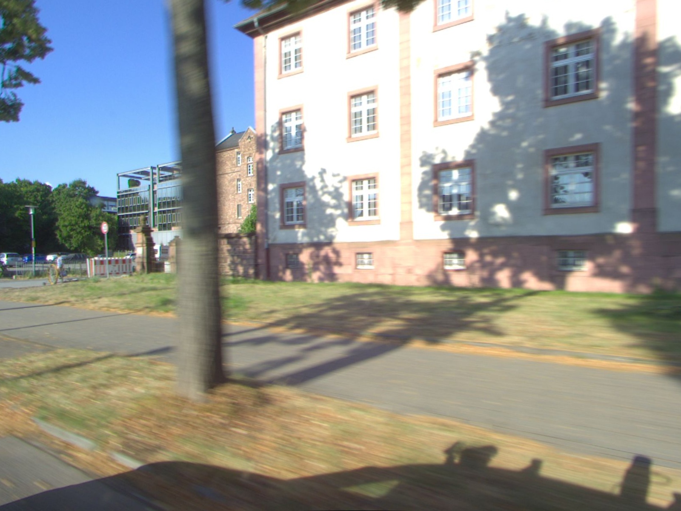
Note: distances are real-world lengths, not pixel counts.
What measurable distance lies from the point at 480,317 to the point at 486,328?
113 cm

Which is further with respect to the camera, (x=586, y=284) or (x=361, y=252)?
(x=361, y=252)

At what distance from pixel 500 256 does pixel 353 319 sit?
807 centimetres

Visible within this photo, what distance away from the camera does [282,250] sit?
63.7 feet

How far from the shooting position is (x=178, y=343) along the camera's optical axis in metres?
6.73

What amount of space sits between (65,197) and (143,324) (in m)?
88.2

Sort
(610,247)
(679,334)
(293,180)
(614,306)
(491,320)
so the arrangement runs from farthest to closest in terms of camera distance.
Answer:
1. (293,180)
2. (610,247)
3. (614,306)
4. (491,320)
5. (679,334)

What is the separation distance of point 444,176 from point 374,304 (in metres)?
9.60

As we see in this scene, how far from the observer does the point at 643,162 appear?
464 inches

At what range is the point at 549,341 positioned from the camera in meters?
5.68

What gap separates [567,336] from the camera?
6001 mm

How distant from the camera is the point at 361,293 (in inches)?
469

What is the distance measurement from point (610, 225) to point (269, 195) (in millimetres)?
13853

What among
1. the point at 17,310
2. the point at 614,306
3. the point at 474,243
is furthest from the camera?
the point at 474,243

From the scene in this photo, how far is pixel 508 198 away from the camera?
13896mm

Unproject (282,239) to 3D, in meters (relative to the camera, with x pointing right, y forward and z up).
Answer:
(-2.67, 19.50, 0.72)

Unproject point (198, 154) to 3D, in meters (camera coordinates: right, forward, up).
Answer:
(-1.24, 3.70, 0.84)

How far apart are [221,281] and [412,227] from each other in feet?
41.5

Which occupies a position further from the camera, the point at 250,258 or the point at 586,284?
the point at 250,258

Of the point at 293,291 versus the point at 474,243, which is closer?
the point at 293,291

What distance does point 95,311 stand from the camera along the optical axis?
10.3 metres

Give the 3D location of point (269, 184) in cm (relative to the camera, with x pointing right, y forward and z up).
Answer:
(-333, 1986, 321)

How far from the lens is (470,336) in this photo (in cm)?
617
